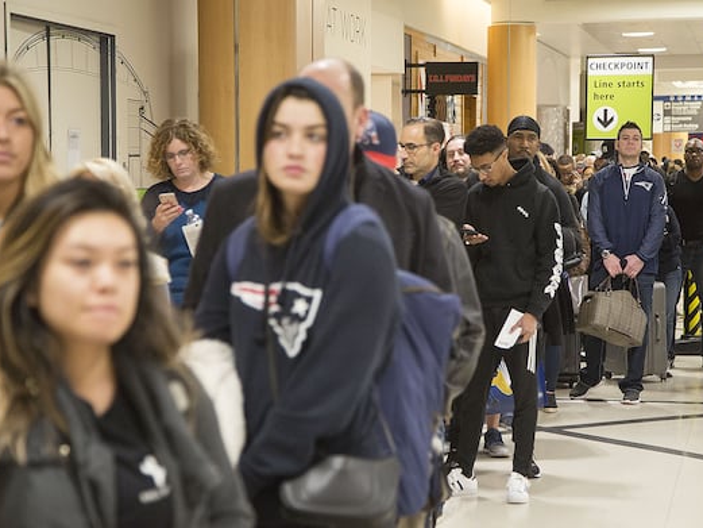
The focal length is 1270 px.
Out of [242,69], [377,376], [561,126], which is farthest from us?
[561,126]

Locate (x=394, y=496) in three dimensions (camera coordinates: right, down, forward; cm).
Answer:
(9, 47, 256)

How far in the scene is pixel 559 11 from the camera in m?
19.0

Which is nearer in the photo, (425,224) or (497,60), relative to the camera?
(425,224)

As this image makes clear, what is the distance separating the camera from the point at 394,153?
3.70 meters

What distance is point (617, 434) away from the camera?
8.09m

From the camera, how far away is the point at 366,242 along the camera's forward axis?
7.95 ft

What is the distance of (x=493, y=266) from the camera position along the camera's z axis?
20.0 ft

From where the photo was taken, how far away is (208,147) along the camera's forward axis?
18.7ft

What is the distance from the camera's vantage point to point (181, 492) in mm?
2018

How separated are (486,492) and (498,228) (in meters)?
1.39

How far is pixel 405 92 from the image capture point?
15550mm

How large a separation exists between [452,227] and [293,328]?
5.01ft

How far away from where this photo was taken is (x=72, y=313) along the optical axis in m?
1.94

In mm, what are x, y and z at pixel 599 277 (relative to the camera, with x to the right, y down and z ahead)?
(1826, 99, 9345)

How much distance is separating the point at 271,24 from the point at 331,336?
675 centimetres

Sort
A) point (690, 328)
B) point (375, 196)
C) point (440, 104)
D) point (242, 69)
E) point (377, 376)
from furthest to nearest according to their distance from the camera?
point (440, 104) > point (690, 328) > point (242, 69) > point (375, 196) > point (377, 376)

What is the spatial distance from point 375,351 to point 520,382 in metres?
3.90

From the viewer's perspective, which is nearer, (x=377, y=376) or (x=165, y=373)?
(x=165, y=373)

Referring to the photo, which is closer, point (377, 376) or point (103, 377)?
point (103, 377)

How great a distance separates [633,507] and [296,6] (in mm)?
4391

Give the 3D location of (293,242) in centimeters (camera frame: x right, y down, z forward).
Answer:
(-12, -4, 254)

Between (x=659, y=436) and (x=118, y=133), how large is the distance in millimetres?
4043
